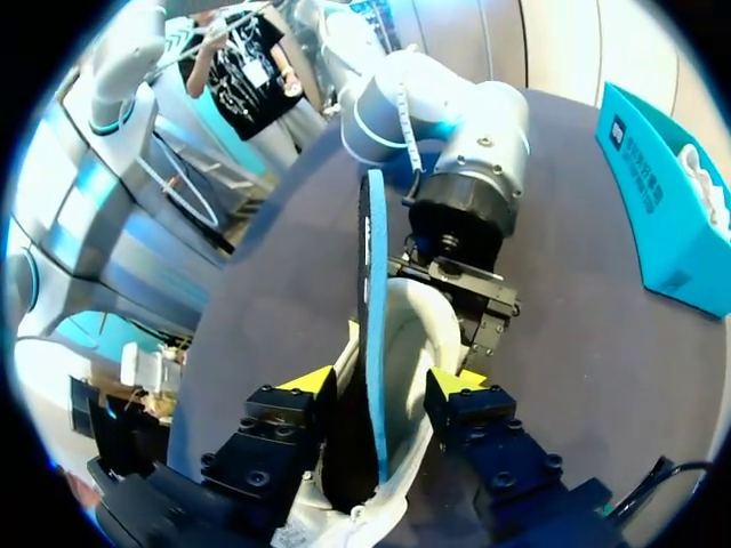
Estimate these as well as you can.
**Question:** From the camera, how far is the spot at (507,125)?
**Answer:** 190 mm

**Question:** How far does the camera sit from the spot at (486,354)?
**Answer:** 169 mm

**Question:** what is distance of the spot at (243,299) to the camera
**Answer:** 323 mm

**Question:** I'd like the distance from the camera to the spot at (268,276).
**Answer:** 327 mm

